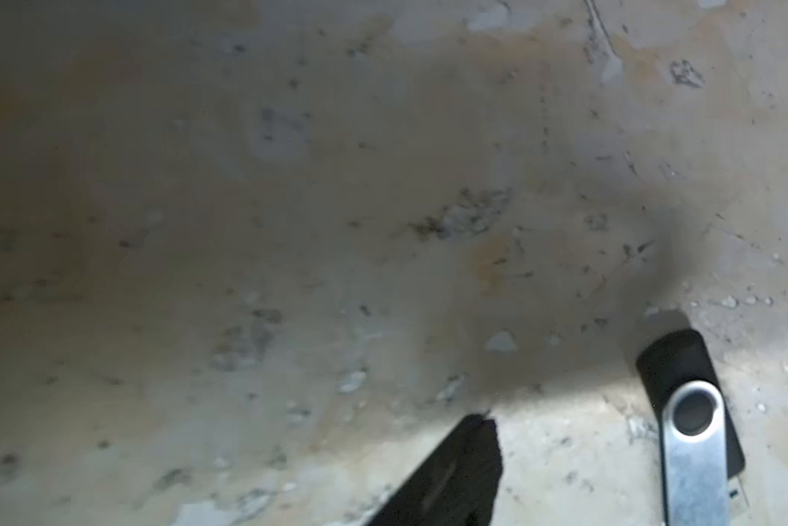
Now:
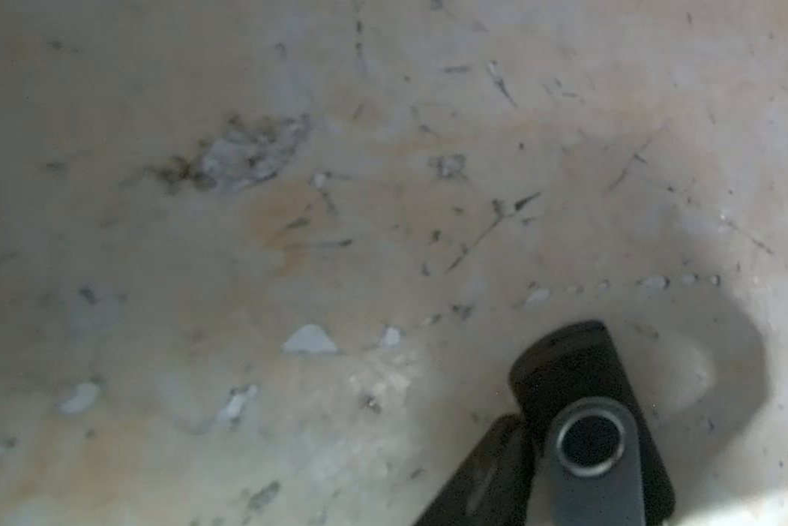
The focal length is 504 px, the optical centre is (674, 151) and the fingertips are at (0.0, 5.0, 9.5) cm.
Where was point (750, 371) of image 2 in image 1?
out of view
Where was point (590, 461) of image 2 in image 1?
[693, 427]
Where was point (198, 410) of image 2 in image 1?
[426, 392]
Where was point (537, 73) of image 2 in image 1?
[655, 160]
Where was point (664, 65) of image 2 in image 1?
[737, 153]
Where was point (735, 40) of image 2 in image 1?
[782, 136]
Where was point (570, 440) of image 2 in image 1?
[680, 411]
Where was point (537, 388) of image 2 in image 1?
[656, 375]
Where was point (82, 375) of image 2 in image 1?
[355, 366]
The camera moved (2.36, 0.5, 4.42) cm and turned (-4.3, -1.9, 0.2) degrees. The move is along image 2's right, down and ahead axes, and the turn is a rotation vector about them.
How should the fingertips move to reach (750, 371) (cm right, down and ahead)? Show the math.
Match in image 1: out of view, so can't triangulate
Depth by eye ≈ 10.4 cm
Right of the camera ≈ 1.6 cm
Down from the camera ≈ 4.2 cm
From the fingertips = (right, down, depth) - fingertips = (1.6, 4.2, 10.4) - (0.0, 5.0, 9.5) = (1.6, -0.8, 0.9) cm
Between the fingers? maybe
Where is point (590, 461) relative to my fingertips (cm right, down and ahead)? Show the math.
Match in image 1: (693, 427)
Lens distortion: small
Without the rotation = (693, 427) rotated by (4.3, 1.9, -0.2) degrees = (710, 380)
Disparity in x = 710 - 590 = 120 px
Pixels from centre = 710 - 674 = 36 px
Depth = (focal length · move right - pixels from centre · move ahead) / disparity = (504 · 2.36 - 36 · 4.42) / 120 = (1189.44 - 159.12) / 120 = 1030.32 / 120 = 8.6 cm
Right of the camera ≈ -1.4 cm
Down from the camera ≈ 4.9 cm
From the fingertips = (right, down, depth) - fingertips = (-1.4, 4.9, 8.6) - (0.0, 5.0, 9.5) = (-1.4, -0.1, -0.9) cm
Between the fingers? yes
